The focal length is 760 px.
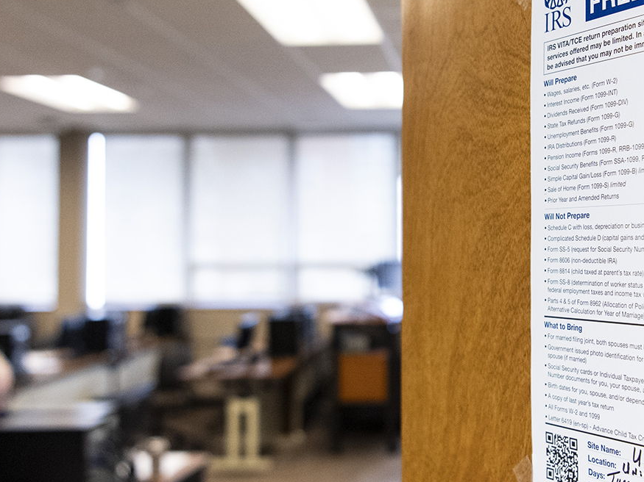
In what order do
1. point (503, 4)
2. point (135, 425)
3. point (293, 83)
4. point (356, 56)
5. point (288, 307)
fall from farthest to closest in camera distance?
point (288, 307) > point (293, 83) > point (356, 56) > point (135, 425) > point (503, 4)

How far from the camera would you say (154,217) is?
991cm

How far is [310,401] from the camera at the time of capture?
858cm

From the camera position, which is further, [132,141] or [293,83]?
[132,141]

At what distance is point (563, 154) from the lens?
777 mm

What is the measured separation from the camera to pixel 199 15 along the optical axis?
15.5ft

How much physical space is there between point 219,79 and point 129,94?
1165 mm

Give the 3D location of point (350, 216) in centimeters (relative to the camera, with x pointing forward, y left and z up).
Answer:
(950, -38, 31)

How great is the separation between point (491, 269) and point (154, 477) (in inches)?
106

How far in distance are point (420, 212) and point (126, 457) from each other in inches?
98.1

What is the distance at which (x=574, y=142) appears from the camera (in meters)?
0.76

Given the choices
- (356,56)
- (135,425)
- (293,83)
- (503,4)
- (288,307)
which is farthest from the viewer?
(288,307)

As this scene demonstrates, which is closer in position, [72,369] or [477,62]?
[477,62]

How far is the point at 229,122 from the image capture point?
9080mm

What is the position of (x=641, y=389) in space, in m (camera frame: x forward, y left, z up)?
(0.69, -0.30, -0.14)

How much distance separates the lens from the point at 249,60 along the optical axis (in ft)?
19.4

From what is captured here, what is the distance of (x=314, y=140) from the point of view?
31.5 ft

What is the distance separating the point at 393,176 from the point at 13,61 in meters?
4.58

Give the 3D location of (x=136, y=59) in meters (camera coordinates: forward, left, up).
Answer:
(5.93, 1.35, 1.36)

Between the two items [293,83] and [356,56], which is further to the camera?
[293,83]

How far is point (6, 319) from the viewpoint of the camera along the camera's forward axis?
9778 millimetres

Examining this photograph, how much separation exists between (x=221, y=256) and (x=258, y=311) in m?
0.86

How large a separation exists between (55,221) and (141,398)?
681 cm
